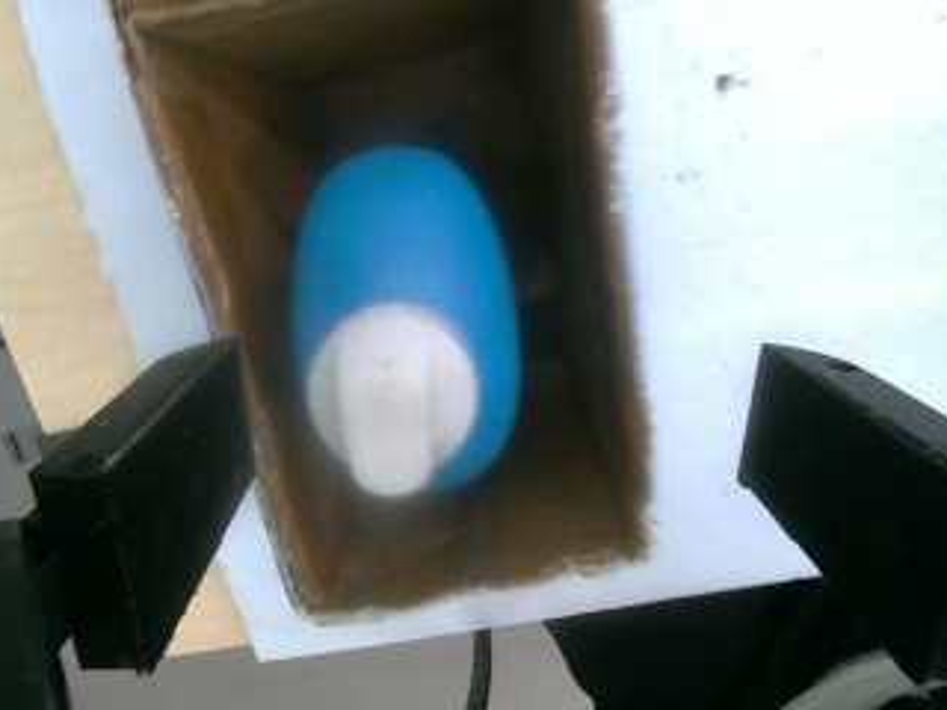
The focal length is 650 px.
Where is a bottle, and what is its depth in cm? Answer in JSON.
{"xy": [403, 288], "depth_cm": 13.1}
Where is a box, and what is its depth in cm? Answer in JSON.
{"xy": [235, 102], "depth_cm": 18.6}
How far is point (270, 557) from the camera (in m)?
0.359
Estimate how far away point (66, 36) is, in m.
0.295
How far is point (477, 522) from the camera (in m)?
0.198
